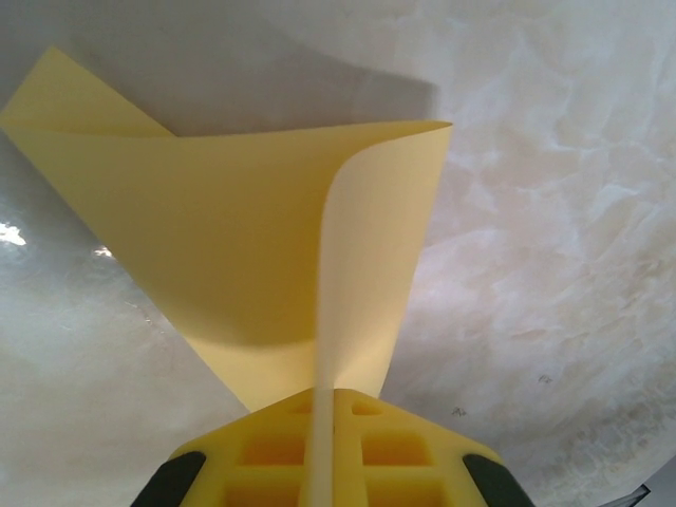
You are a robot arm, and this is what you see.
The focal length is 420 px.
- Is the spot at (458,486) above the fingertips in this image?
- No.
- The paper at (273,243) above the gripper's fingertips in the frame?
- Yes.
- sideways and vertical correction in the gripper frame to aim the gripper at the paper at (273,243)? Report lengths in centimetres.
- The alignment correction needed for the paper at (273,243) in the gripper's frame is 1.4 cm left and 3.5 cm up.
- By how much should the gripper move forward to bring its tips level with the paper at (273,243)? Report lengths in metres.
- Along the tool axis, the paper at (273,243) sits beyond the tool tip by 0.014 m.
